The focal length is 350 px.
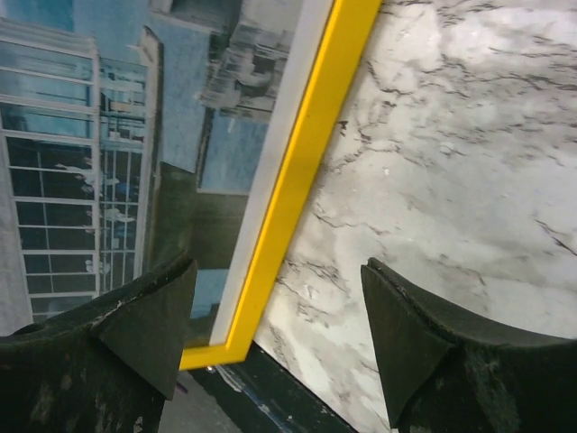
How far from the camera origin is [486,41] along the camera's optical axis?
151 millimetres

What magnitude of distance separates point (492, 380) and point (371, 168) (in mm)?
161

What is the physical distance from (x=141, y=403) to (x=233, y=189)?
134mm

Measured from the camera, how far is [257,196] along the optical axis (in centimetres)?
22.0

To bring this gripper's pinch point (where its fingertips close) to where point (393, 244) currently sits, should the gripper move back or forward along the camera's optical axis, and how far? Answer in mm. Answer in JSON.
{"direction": "forward", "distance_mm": 56}

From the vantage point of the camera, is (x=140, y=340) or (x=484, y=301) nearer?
(x=140, y=340)

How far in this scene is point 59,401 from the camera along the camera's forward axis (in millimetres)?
63

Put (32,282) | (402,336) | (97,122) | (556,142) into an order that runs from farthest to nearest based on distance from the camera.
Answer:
(32,282) > (97,122) > (556,142) > (402,336)

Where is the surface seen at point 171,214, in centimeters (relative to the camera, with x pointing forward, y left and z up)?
(20.6, 7.0, 0.3)

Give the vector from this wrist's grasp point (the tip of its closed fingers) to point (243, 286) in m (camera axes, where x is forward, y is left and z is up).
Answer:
(0.107, 0.029, -0.029)

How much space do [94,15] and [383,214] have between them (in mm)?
169

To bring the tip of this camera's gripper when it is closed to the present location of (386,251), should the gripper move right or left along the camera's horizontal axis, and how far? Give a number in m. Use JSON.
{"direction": "right", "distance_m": 0.062}

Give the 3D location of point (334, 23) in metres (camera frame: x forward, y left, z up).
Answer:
(0.174, -0.022, 0.097)

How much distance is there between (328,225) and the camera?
234mm

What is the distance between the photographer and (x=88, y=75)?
15.5 centimetres

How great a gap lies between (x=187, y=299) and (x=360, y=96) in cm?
14.0

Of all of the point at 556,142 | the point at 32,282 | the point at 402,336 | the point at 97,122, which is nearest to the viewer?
the point at 402,336

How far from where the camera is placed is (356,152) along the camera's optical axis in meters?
0.207

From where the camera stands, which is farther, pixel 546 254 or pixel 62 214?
pixel 62 214

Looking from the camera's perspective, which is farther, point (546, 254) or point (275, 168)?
point (275, 168)

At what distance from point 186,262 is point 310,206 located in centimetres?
11.7

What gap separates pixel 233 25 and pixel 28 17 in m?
0.082

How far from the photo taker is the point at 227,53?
0.171 m

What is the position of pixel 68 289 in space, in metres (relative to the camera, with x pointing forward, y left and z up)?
(0.201, 0.129, -0.040)

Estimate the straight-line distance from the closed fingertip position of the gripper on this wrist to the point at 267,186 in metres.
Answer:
0.080

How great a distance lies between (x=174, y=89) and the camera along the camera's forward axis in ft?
0.562

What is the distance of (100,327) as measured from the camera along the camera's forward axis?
0.077 meters
